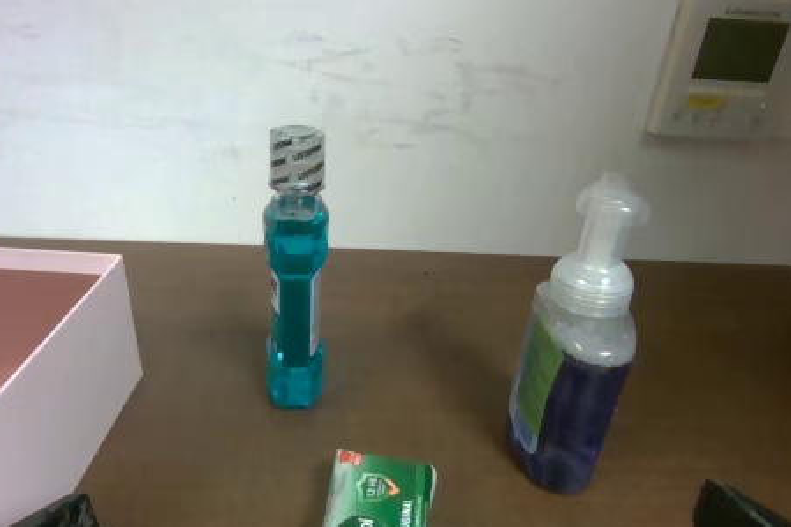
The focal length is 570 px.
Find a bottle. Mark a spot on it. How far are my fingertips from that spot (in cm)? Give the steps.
Where the fingertips would meet: pixel (372, 525), depth ≈ 9.5 cm
Bottle: pixel (580, 341), depth ≈ 29.5 cm
Ahead = object depth - fingertip depth = 29.5 - 9.5 = 20.0 cm
Right of the fingertips ≈ 10.7 cm
Down from the fingertips ≈ -2.1 cm
Straight-line distance = √(ahead² + right² + down²) = √(20.0² + 10.7² + (-2.1)²) = 22.8 cm
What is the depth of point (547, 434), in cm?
32.1
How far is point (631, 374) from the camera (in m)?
0.45
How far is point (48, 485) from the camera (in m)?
0.28
